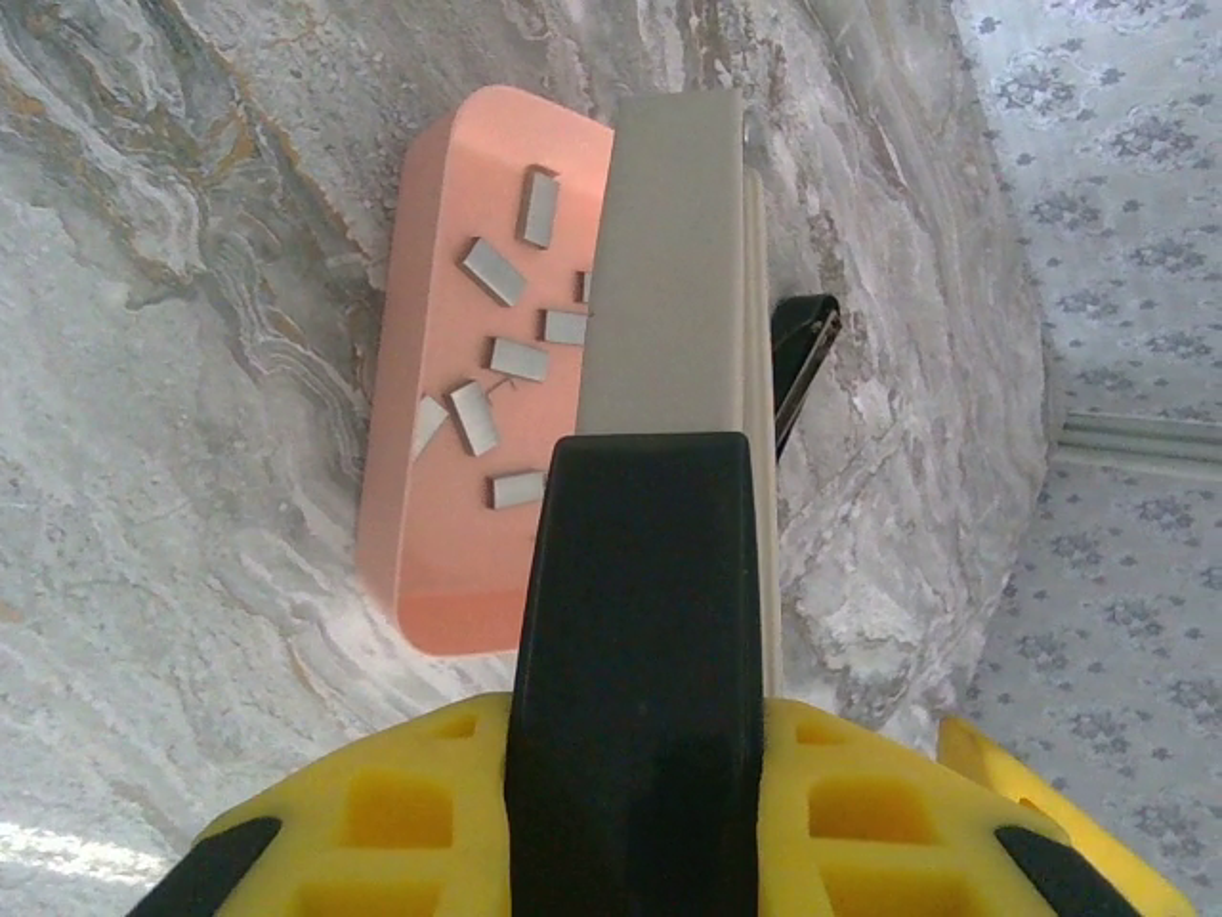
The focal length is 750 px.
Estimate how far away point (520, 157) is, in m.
0.276
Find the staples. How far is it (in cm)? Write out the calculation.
Position in the image: (493, 272)
Opposite edges: (470, 251), (520, 296)
Size in the image = √((520 − 470)² + (296 − 251)²) = 67 px
Physical size ≈ 2.5 cm
Distance from the camera = focal length × physical size ÷ size in the image = 750 × 2.5 ÷ 67 = 28.0 cm
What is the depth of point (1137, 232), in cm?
58.4
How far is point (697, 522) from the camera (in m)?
0.088
